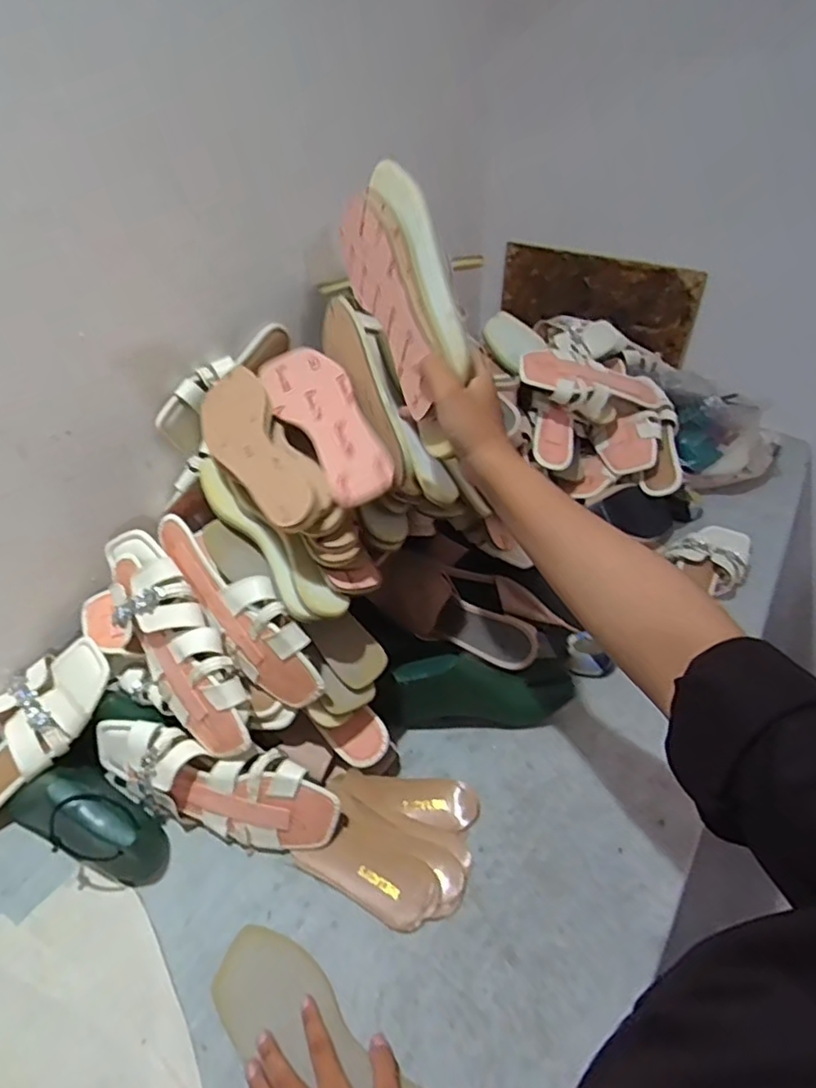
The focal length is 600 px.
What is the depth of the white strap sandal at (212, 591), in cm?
62.5
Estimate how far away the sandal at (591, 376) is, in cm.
90.1
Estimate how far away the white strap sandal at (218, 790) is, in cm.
63.8
